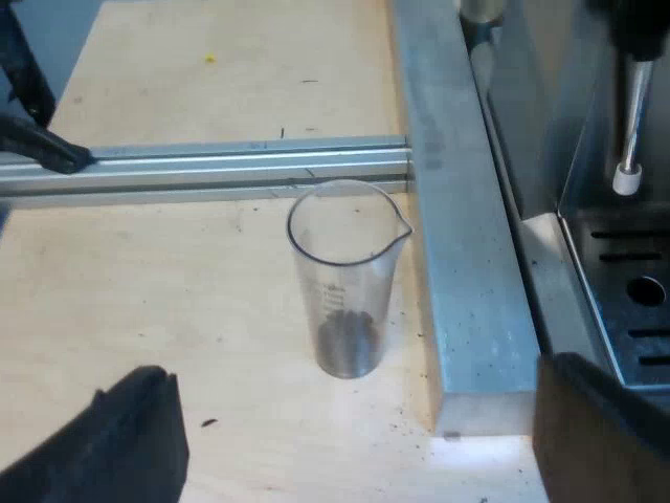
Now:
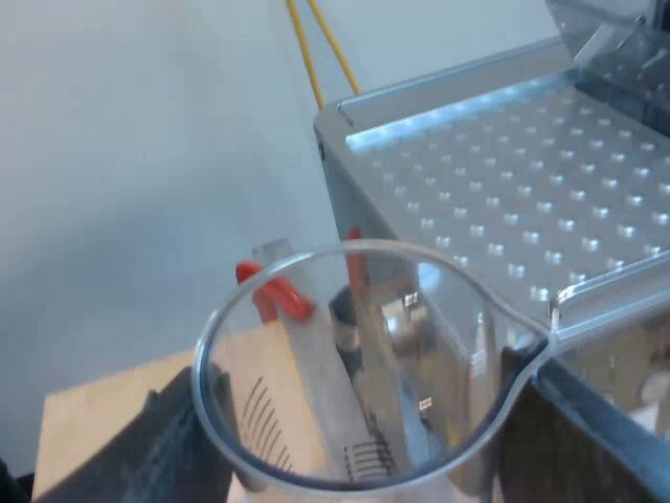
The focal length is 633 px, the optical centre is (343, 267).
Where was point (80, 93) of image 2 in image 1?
out of view
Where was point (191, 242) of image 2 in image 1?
out of view
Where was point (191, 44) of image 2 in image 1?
out of view
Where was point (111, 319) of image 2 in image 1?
[193, 0]
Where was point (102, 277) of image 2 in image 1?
out of view
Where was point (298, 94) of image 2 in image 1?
out of view
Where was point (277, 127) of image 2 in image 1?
out of view
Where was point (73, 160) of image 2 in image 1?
out of view
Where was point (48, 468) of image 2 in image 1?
[90, 70]
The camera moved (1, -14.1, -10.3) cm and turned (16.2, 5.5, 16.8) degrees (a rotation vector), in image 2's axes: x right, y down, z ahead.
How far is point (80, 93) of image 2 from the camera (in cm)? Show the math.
Same point in image 1: out of view, so can't triangulate
Depth: about 104.0 cm
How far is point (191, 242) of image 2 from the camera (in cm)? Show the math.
Same point in image 1: out of view, so can't triangulate
Depth: about 124.2 cm
